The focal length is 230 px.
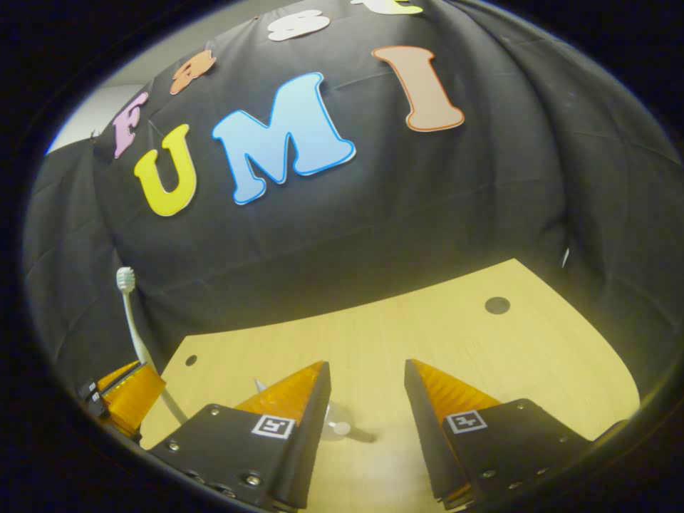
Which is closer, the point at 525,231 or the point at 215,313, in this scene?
the point at 525,231

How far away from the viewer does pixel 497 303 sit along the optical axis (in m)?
0.405

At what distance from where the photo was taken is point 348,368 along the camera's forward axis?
38.6 centimetres

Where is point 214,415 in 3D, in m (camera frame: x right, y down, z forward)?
(-0.053, 0.068, 0.061)

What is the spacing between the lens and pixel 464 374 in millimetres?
291

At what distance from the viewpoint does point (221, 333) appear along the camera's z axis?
598mm

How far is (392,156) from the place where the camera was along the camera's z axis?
46.6 cm

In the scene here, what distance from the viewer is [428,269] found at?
568 mm

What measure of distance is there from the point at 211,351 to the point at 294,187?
533 millimetres

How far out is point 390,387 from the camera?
319 millimetres

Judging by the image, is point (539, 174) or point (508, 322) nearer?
point (508, 322)

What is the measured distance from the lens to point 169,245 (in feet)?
2.200

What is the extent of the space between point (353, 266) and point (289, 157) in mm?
338

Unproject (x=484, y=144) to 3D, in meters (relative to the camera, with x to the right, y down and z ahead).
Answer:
(0.340, -0.327, 0.439)

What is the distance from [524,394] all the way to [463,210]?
473mm

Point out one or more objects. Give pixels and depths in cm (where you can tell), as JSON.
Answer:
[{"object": "tabletop", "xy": [448, 335], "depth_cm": 38.4}, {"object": "toothbrush", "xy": [129, 314]}]

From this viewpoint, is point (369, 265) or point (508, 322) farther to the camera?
point (369, 265)

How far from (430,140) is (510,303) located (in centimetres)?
44.1
